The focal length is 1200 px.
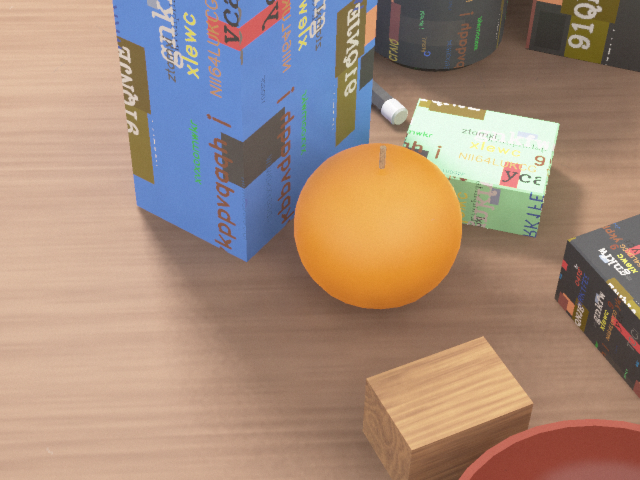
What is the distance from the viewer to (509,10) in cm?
67.6

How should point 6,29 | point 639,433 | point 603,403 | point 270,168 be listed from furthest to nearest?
1. point 6,29
2. point 270,168
3. point 603,403
4. point 639,433

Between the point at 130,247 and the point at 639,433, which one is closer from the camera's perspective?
the point at 639,433

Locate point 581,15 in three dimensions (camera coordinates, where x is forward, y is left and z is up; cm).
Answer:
(62.4, -13.6, 11.6)

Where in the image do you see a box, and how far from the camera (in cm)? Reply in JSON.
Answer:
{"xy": [488, 161], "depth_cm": 54.0}

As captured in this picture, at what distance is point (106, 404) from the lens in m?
0.472

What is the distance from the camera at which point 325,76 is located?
1.700 ft

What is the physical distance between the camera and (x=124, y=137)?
0.590 m

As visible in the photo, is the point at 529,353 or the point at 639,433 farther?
the point at 529,353

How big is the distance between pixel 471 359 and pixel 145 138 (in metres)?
0.173

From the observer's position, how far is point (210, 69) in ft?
1.530

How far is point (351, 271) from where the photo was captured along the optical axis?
1.554ft

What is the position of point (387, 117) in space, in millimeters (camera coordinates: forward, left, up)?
(598, -34, 61)

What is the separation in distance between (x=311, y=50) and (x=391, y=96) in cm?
11.1

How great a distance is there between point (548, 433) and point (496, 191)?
141 mm

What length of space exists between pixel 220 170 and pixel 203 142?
0.014 m

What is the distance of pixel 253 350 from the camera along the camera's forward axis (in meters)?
0.493

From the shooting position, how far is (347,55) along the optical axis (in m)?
0.527
